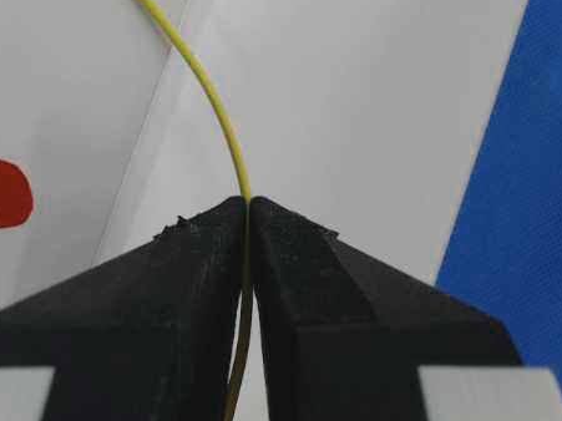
Ranking pixel (512,236) and pixel (462,320) by depth, the farther comes out as pixel (512,236).
Pixel (343,85) is at a depth of 8.1 inches.
From where the picture was taken, pixel (28,128) is about 6.8 inches away.
Pixel (431,300) is farther from the camera than pixel (155,383) by 0.8 inches.
The z-distance from the camera to pixel (436,396) is 2.7 inches.
